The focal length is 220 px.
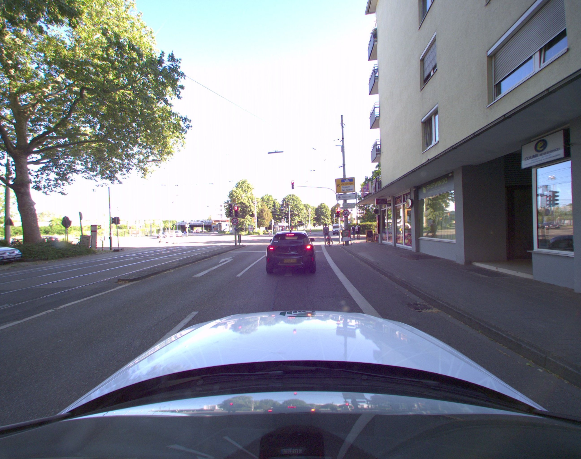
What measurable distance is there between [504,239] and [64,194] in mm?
28203

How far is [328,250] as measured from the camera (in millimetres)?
14067

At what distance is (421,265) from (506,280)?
2219 mm

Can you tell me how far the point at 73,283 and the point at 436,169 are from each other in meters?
12.0

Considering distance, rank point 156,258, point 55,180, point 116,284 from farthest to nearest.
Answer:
point 55,180
point 156,258
point 116,284

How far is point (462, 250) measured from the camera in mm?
7114

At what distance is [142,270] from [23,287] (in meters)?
2.74

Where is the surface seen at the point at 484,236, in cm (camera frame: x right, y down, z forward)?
(613, 25, 699)

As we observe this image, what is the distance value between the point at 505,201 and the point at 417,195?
12.0 feet

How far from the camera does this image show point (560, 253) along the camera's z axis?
431cm

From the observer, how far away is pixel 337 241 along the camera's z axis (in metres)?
22.9

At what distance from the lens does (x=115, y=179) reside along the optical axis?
2175 cm

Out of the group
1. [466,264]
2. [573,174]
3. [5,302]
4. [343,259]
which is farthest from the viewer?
[343,259]

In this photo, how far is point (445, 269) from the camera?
645cm

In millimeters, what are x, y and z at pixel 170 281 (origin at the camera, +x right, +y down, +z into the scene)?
(-3656, 1551, 6426)

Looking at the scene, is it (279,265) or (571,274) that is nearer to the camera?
(571,274)

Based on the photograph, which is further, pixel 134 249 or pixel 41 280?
pixel 134 249

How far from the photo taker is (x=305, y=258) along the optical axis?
7.03m

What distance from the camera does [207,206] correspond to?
60.1 meters

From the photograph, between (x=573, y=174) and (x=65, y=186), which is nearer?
(x=573, y=174)

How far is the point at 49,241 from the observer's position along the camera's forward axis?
14781 millimetres

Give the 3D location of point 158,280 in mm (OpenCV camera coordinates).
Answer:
(-4140, 1560, 6630)

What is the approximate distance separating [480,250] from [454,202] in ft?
5.57
